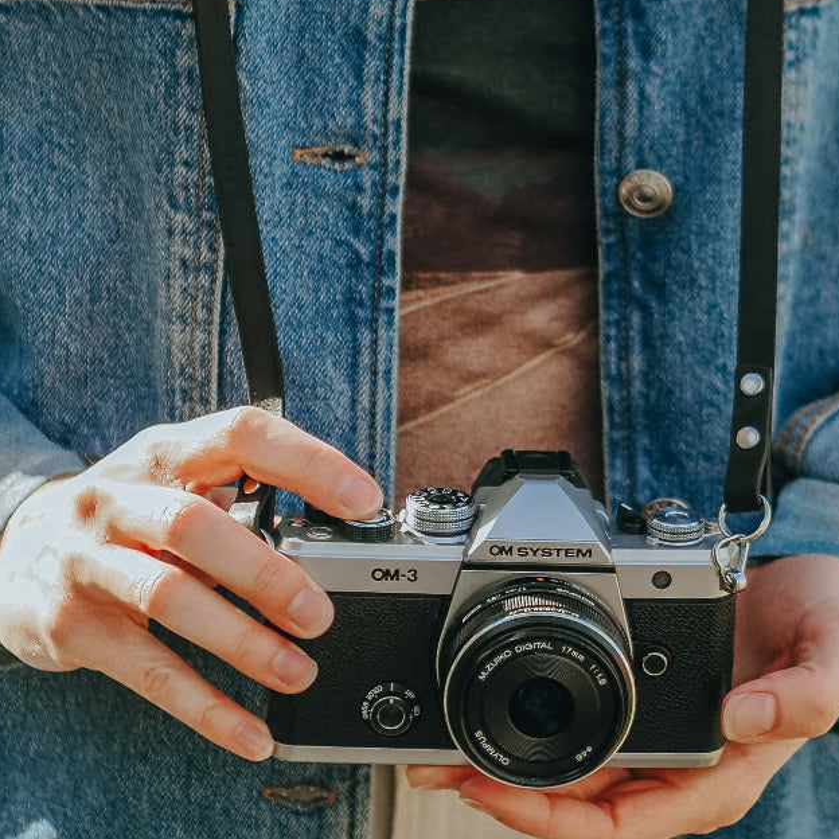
- Does the width of the camera lens @ (537,683) exceed 100 mm? Write 1 for yes and 0 for no.
- 0
- Find the true width of the om system om-3 camera @ (515,631). Give it in millimetres.
- 124 mm
- What's the camera's distance to the jacket chest pocket @ (65,145)? Give it in millimetres.
- 773 mm
